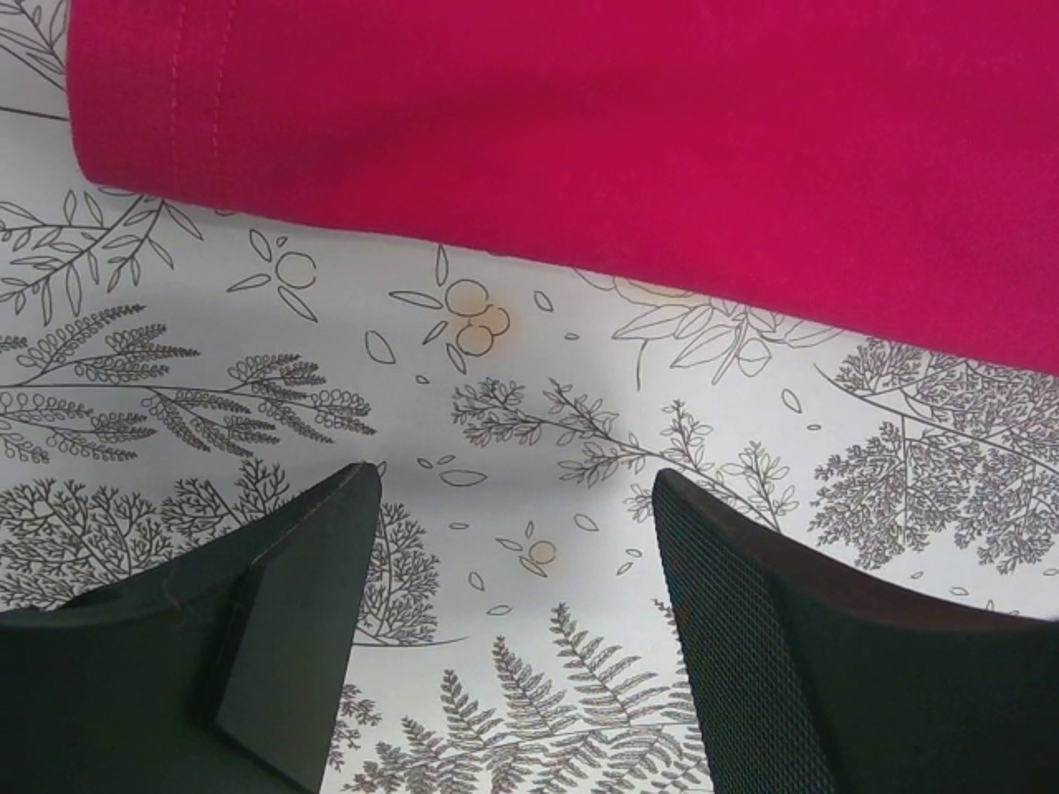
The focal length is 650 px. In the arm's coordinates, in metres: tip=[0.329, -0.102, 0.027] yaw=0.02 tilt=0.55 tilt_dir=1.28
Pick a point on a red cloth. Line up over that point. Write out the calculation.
Red cloth: at (833, 161)
Spot straight below the gripper: (501, 457)
Offset right in the picture ≈ 0.073 m
Offset up in the picture ≈ 0.070 m
Picture right, in the arm's axes = (cos(yaw), sin(yaw)) = (cos(0.02), sin(0.02)) = (1.000, 0.020)
Picture up, in the arm's axes = (-sin(yaw), cos(yaw)) = (-0.020, 1.000)
Move = offset right × picture right + offset up × picture up = 0.073 × (1.000, 0.020) + 0.070 × (-0.020, 1.000) = (0.072, 0.071) m
Goal = tip + move = (0.329, -0.102) + (0.072, 0.071) = (0.401, -0.031) m
Length of the move = √(0.072² + 0.071²) = 0.101 m
Lined up before moving (within 0.02 m)? 0.101 ≥ 0.02, so no
